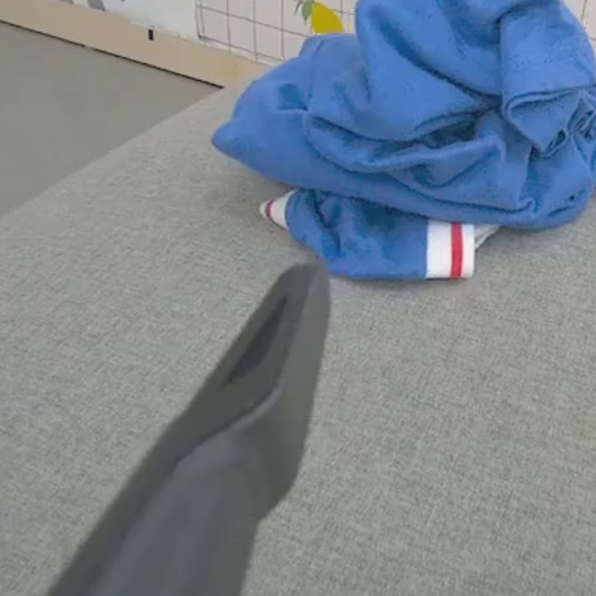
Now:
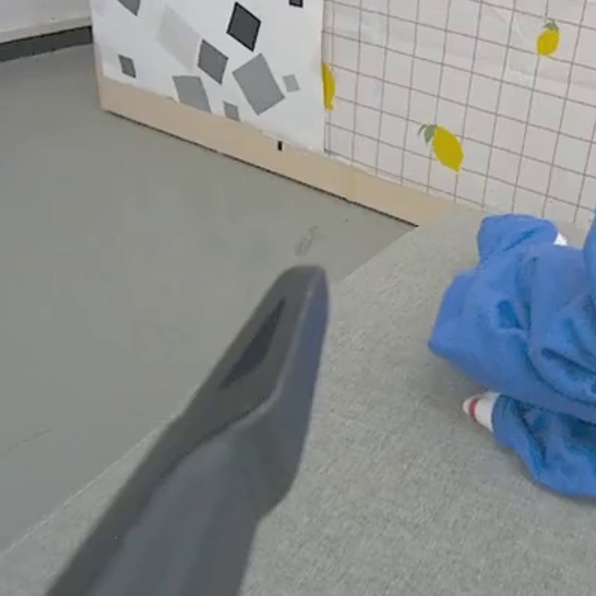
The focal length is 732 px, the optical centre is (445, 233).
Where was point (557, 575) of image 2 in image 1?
[337, 352]
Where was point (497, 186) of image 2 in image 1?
hidden
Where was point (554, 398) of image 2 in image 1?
[336, 176]
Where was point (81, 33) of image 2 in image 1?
out of view
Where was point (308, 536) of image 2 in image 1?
[65, 334]
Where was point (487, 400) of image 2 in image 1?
[283, 198]
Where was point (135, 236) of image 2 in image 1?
out of view
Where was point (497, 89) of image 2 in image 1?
out of view
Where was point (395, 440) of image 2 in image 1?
[182, 245]
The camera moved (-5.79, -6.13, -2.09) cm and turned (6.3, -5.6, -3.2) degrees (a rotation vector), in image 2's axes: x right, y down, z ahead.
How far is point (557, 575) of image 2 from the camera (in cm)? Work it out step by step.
Same point in image 1: (337, 352)
Lens distortion: small
With the camera's turn undone = (337, 352) rotated by (-6.3, 5.6, 3.2) degrees = (399, 430)
Shift in x = 399 - 557 = -158 px
Pixels from centre = 399 - 445 = -46 px
Depth = (focal length * move right - pixels from centre * move ahead) / shift = (732 * (-5.79) - (-46) * (-2.09)) / (-158) = (-4238.28 - 96.14) / (-158) = -4334.42 / (-158) = 27.4 cm
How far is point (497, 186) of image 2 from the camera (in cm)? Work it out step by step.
Same point in image 1: hidden, so can't triangulate
Estimated depth ≈ 113.4 cm
